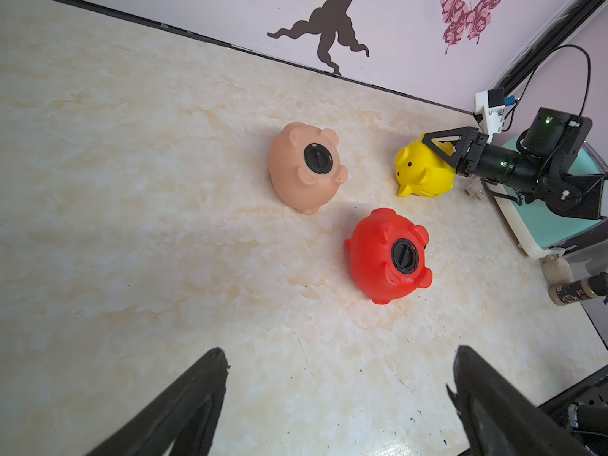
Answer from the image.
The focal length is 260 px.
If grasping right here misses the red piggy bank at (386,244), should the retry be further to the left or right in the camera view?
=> Right
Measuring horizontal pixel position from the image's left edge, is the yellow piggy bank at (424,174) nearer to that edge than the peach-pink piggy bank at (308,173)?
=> No
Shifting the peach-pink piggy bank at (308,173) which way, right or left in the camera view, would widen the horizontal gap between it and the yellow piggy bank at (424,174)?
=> Left
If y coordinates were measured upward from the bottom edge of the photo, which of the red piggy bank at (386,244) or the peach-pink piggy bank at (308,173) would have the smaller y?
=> The red piggy bank
